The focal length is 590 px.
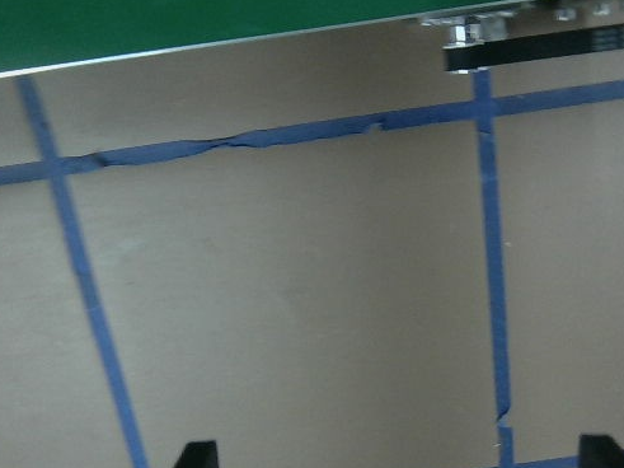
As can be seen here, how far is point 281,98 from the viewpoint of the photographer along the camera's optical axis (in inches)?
12.65

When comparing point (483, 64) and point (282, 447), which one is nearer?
point (483, 64)

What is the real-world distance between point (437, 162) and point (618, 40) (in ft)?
0.356

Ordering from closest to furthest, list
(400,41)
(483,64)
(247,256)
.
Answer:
(483,64) → (400,41) → (247,256)

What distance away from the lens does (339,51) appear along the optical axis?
0.313m

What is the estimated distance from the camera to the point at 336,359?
0.367m

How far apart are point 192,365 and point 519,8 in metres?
0.271

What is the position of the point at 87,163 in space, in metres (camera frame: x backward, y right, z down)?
(-0.334, -0.124, -0.039)

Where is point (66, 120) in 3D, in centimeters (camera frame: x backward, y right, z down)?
(-32.8, -13.2, -6.1)

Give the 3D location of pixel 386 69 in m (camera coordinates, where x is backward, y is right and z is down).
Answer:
(-0.315, 0.040, -0.089)

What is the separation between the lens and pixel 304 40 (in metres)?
0.312

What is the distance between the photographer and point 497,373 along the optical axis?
1.205 ft

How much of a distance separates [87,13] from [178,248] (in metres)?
0.144

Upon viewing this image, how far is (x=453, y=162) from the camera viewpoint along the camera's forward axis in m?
0.329

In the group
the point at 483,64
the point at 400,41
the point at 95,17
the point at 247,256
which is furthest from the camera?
the point at 247,256

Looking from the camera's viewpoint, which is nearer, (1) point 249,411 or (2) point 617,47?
(2) point 617,47

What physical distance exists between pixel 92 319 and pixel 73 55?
0.174 m

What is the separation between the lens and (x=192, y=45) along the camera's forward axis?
244mm

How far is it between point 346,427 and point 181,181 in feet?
0.617

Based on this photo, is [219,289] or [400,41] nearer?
[400,41]

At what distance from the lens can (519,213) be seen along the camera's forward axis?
336mm

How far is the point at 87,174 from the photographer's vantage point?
0.336 m

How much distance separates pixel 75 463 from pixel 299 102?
274 mm
